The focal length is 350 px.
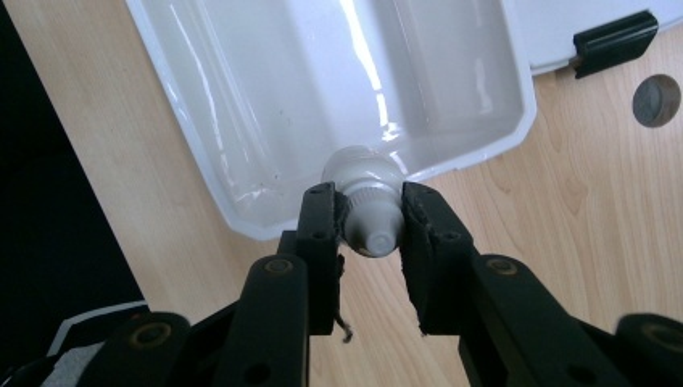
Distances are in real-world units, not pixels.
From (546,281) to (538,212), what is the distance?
7.4 centimetres

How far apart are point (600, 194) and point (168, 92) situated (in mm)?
385

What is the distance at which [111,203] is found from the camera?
0.968 ft

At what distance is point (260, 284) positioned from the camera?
0.067 m

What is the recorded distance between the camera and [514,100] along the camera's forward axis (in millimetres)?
194

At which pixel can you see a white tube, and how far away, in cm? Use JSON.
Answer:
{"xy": [368, 200], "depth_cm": 9.7}

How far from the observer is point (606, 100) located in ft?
1.075

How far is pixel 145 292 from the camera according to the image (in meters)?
0.310

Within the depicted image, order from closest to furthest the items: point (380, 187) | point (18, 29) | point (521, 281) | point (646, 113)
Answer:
point (521, 281) < point (380, 187) < point (18, 29) < point (646, 113)

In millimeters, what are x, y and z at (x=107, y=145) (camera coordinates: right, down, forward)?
(-193, -39, 287)

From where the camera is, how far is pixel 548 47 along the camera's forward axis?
285 mm

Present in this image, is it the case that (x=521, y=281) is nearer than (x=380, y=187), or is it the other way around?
(x=521, y=281)

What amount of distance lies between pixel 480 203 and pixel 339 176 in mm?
249

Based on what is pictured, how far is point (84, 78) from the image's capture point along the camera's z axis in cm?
27.7

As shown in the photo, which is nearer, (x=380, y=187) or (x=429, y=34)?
(x=380, y=187)

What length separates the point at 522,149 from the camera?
0.326 metres

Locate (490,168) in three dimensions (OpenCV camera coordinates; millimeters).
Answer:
(140, -23, 326)

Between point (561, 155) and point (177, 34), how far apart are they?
1.159 ft
